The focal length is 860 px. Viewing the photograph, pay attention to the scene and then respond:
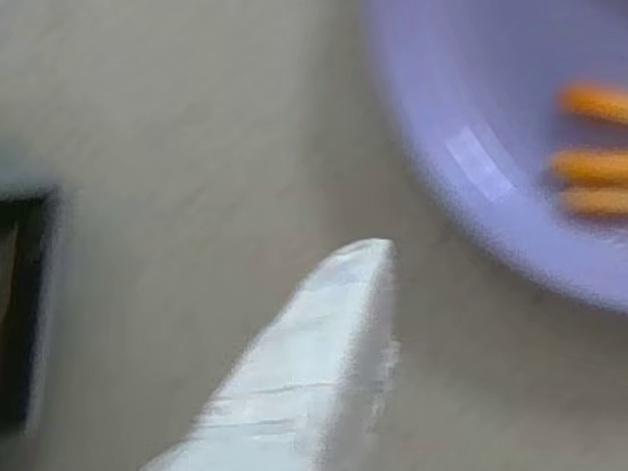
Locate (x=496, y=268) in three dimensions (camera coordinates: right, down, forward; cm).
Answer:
(6.0, 1.0, 28.0)

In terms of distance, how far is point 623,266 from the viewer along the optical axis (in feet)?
0.823

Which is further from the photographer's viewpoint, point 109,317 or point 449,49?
point 109,317

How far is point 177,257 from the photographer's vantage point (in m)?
0.331

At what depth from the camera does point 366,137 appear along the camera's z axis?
0.293 meters

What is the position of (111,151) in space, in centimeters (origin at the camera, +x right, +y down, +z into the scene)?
(-6.9, -2.9, 33.7)

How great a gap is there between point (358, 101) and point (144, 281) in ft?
0.352

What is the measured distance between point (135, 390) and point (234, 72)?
128mm

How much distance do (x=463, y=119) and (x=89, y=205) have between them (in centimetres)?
14.7

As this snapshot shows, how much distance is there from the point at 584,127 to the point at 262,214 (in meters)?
0.116

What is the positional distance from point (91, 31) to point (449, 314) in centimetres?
16.0

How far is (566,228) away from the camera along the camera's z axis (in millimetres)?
264

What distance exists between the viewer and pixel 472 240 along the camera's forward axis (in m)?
0.282

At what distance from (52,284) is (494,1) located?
0.667ft

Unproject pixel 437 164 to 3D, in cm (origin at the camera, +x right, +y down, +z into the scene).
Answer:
(3.8, -2.2, 27.0)

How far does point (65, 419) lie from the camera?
0.368 m

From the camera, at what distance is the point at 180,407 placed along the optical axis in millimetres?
349

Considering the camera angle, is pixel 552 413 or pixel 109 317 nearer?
pixel 552 413

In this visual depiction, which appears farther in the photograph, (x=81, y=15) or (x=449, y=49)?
(x=81, y=15)

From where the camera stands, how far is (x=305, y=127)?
302 millimetres

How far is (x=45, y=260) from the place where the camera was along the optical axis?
1.148ft
